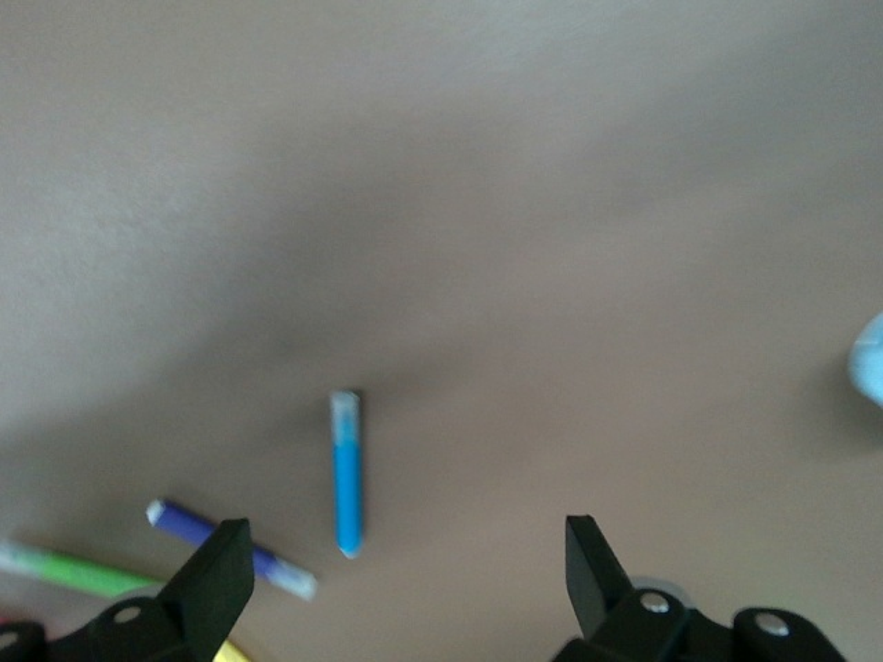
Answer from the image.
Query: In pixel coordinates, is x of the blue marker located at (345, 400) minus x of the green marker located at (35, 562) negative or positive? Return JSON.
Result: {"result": "positive"}
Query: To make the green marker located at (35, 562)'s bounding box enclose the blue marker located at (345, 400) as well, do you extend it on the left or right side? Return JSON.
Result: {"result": "right"}
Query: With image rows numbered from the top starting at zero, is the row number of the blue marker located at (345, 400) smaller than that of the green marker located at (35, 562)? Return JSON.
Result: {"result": "yes"}
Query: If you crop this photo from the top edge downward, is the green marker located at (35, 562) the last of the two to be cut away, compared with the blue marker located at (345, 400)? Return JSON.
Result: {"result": "yes"}
